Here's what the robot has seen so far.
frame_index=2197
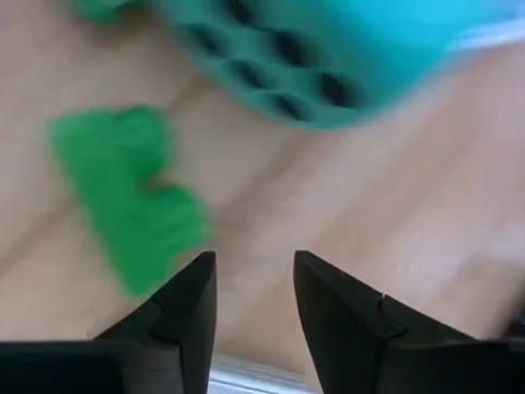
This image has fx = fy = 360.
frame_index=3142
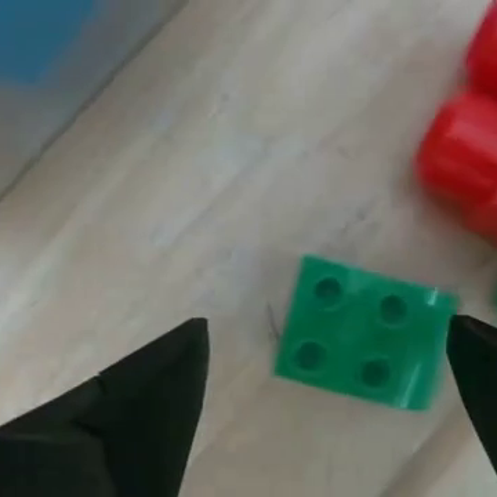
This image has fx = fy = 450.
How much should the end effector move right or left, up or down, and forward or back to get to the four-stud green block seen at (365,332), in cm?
1.0 centimetres to the right / 0.1 centimetres down / 0.1 centimetres forward
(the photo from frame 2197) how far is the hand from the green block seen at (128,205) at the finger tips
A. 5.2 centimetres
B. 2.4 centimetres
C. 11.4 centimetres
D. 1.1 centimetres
A
